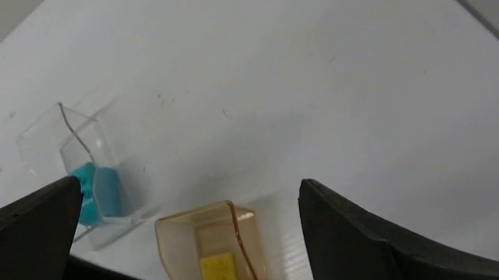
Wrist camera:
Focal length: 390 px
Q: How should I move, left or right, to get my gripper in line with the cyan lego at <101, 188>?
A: left
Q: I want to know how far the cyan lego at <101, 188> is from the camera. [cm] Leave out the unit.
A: 43.6
